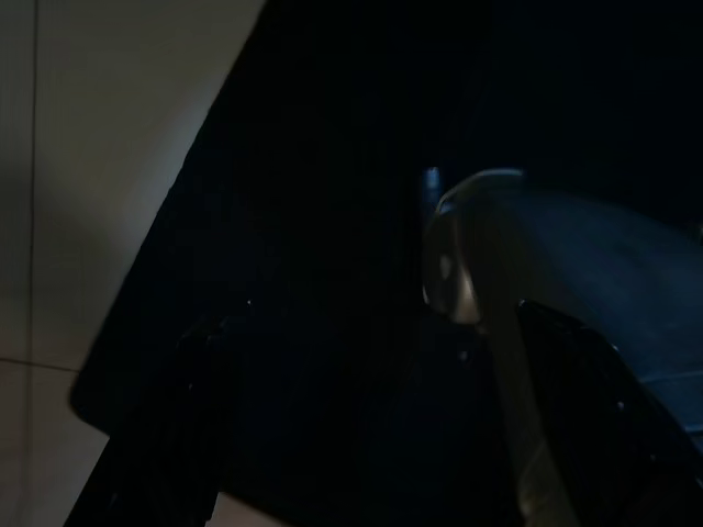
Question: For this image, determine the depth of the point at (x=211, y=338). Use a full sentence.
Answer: The camera is separated from the point at (x=211, y=338) by 93mm.

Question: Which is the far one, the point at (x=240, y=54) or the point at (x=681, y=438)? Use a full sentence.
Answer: Measured from the camera, the farther of the point at (x=240, y=54) and the point at (x=681, y=438) is the point at (x=240, y=54).

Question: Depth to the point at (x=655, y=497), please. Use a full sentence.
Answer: The camera is separated from the point at (x=655, y=497) by 64mm.

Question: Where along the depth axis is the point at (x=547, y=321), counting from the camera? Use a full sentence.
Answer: From where the picture was taken, the point at (x=547, y=321) is about 97mm away.

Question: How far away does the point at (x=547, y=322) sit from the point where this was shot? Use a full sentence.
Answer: The point at (x=547, y=322) has a depth from the camera of 96mm.

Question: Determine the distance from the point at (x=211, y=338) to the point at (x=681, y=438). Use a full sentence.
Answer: The actual distance between the point at (x=211, y=338) and the point at (x=681, y=438) is close to 84mm.

